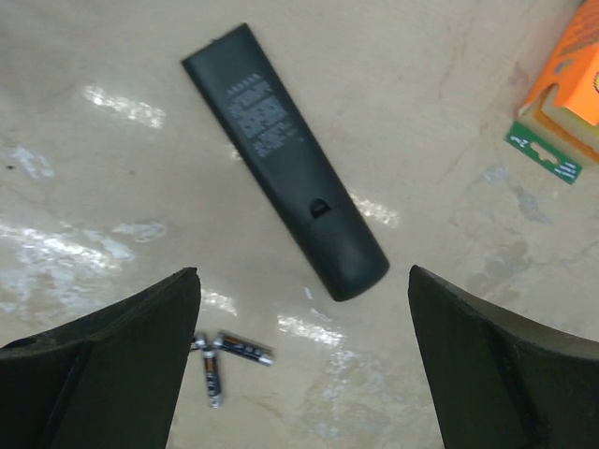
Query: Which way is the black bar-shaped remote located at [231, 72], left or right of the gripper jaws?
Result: left
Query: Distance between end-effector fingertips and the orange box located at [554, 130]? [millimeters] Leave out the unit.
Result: 214
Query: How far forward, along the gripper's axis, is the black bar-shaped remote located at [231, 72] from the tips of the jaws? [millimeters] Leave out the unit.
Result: 125
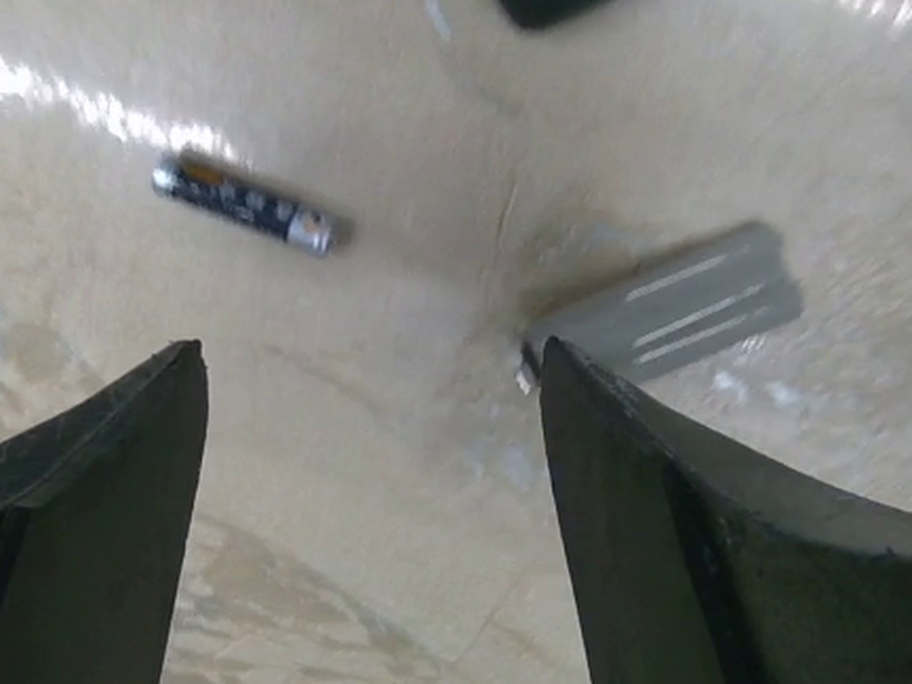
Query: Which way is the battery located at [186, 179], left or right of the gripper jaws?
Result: left
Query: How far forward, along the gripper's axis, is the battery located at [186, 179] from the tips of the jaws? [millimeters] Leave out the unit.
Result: 49
